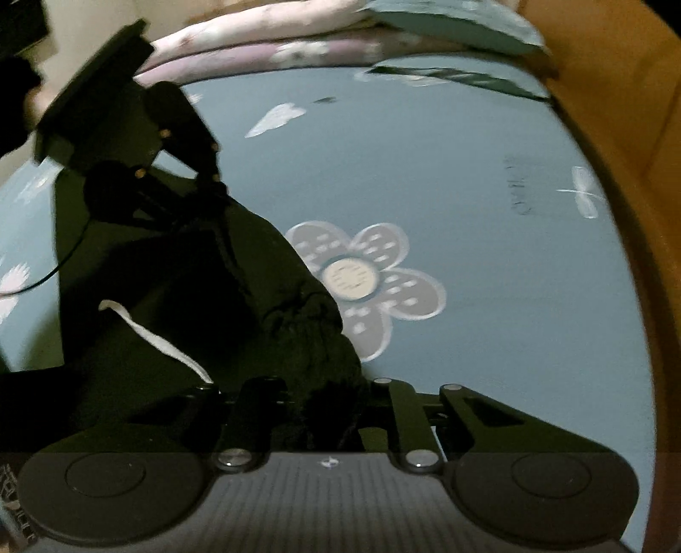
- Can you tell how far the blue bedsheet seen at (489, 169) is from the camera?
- around 13.3 inches
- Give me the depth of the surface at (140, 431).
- around 2.4 inches
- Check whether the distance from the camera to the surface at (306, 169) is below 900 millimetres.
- yep
